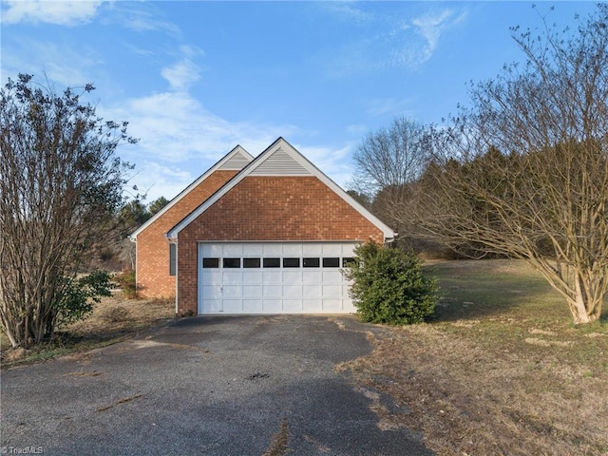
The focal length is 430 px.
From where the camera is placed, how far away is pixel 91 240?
1062cm

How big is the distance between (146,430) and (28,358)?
569cm

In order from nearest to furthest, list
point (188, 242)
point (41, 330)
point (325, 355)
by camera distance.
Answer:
1. point (325, 355)
2. point (41, 330)
3. point (188, 242)

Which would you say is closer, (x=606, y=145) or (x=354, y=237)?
(x=606, y=145)

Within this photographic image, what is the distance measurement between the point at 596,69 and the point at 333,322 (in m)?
8.73

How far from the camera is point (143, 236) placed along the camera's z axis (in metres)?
19.4

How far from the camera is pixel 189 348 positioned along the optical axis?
914 centimetres

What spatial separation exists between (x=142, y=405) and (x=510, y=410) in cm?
468

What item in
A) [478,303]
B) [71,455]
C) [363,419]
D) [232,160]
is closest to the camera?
[71,455]

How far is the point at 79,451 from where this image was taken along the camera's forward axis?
14.0 feet

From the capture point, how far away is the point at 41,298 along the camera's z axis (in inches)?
387

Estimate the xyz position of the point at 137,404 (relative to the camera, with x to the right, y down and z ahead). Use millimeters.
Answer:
(-2200, 2326, 5629)

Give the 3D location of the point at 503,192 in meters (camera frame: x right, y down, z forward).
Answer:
(5.38, -0.96, 11.47)

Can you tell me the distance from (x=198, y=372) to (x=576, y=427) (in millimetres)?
5381

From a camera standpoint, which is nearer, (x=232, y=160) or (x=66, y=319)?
(x=66, y=319)

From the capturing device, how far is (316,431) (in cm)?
470

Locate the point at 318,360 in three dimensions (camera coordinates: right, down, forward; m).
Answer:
(0.28, 2.49, 8.00)

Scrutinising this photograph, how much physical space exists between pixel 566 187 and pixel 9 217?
41.1 ft

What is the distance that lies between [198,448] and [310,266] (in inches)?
385

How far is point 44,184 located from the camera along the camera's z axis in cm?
948

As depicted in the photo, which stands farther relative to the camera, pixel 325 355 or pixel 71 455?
pixel 325 355

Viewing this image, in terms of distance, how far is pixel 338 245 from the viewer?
13961mm

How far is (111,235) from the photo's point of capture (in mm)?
11023
